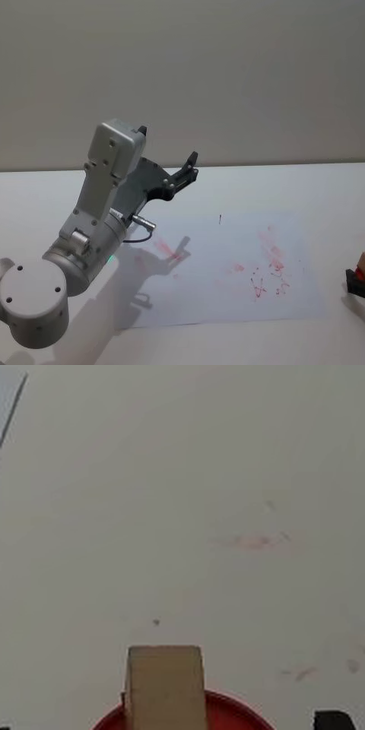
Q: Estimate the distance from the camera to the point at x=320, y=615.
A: The camera is 9.5 in from the point at x=320, y=615.
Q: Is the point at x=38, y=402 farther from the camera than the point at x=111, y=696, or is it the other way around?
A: The point at x=38, y=402, by depth.
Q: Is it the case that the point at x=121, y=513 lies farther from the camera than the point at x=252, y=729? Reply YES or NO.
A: YES
